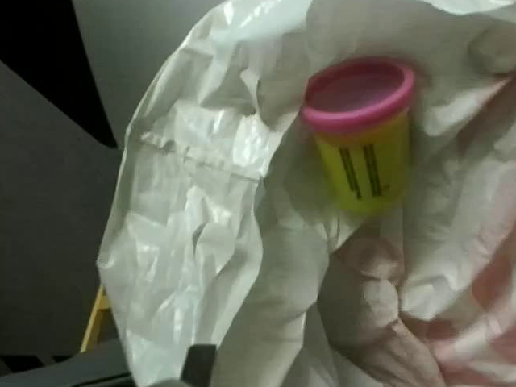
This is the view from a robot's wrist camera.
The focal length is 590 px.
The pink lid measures 0.04 meters across.
